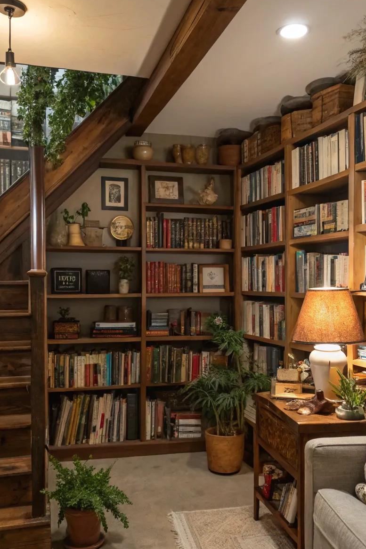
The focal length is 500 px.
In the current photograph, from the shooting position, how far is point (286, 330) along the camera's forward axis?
3.41 metres

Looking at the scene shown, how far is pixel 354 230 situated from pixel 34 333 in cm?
174

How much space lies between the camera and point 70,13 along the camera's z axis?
2.35 meters

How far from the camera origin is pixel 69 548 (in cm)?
245

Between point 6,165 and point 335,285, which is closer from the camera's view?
point 335,285

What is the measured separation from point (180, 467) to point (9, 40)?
9.51 ft

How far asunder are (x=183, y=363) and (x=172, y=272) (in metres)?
0.75

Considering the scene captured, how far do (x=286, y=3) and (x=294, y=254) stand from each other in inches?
62.9

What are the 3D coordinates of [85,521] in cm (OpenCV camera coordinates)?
(-48, 121, 243)

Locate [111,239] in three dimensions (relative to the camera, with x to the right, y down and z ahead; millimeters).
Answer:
(-582, -282, 4172)

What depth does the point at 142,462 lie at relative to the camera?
374cm

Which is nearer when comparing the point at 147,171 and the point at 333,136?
the point at 333,136

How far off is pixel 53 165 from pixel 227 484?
2378mm

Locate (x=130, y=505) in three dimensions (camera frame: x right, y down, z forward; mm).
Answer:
(-315, 1394, 2985)

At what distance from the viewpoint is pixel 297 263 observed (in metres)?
3.39

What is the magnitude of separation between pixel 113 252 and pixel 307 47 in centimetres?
214

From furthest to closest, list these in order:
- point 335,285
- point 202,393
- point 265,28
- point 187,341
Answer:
point 187,341 → point 202,393 → point 335,285 → point 265,28

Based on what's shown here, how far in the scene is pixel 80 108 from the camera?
3319 millimetres

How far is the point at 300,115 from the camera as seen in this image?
10.9 feet

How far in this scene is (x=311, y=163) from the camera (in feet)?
10.5

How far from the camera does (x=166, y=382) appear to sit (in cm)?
400

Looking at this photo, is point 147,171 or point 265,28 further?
point 147,171

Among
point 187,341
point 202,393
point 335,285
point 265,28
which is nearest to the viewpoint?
point 265,28
